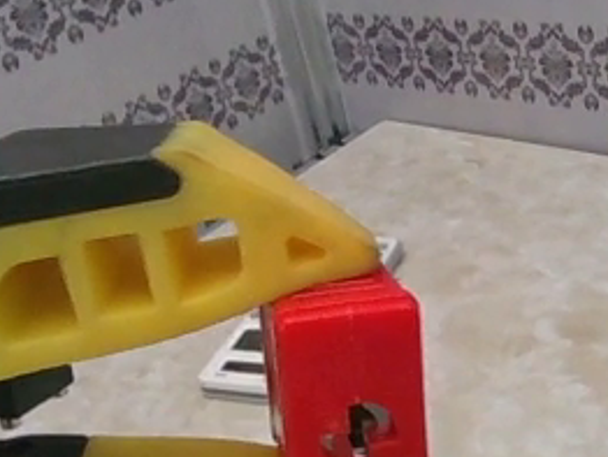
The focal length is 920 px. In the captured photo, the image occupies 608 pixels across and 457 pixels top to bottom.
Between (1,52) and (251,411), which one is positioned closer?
(251,411)

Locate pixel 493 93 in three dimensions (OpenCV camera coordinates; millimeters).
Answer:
(164, -116, 784)

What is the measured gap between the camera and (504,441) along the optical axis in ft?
1.56

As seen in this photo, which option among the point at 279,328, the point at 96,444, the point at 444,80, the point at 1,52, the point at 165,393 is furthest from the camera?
the point at 444,80

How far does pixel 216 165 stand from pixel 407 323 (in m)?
0.03

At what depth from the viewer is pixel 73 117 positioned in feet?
2.55

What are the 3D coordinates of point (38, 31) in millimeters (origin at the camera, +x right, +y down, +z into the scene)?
(-207, -154, 744)

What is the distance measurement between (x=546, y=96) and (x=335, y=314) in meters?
0.66

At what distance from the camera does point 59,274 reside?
128 millimetres

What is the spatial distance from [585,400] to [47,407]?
352 millimetres

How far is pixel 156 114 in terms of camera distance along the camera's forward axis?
0.83 meters

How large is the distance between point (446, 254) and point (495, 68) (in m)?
0.20

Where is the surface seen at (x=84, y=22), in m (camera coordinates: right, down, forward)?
(-0.177, -0.167, 0.769)

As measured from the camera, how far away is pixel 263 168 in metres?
0.14

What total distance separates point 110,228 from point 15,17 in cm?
65.8

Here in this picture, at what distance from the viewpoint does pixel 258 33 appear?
2.913 feet

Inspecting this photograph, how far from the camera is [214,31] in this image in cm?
85.3

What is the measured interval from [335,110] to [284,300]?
813 mm

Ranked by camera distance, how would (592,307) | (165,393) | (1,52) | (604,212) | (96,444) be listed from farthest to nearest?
(1,52), (604,212), (165,393), (592,307), (96,444)

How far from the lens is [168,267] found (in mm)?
126

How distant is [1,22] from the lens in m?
0.72

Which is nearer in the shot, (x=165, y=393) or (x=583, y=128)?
(x=165, y=393)

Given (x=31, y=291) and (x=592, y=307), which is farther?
(x=592, y=307)
